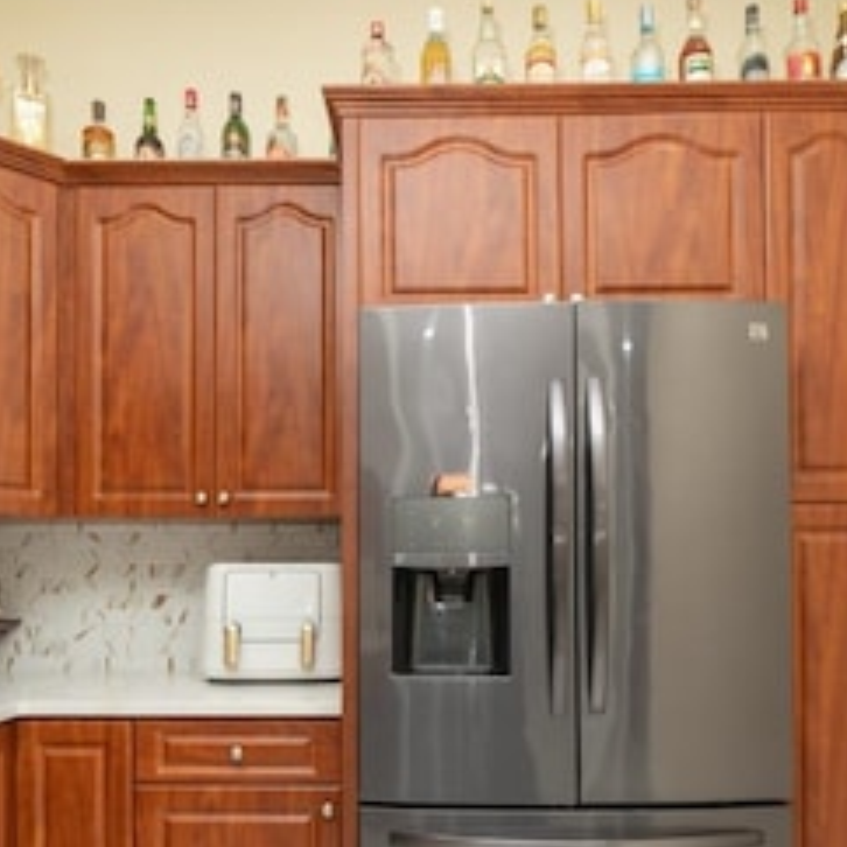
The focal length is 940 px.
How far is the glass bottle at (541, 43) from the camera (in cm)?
230.9
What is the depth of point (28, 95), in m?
2.652
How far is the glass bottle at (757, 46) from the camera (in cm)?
232.0
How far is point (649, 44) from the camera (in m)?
2.301
